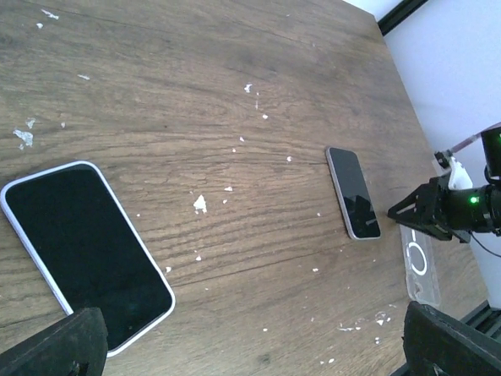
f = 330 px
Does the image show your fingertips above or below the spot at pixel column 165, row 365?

Above.

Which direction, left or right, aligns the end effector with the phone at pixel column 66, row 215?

Left.

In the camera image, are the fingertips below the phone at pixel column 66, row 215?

Yes.

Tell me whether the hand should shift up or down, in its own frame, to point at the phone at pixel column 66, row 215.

Down.

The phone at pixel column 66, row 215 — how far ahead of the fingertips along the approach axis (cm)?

Around 16.1 centimetres.

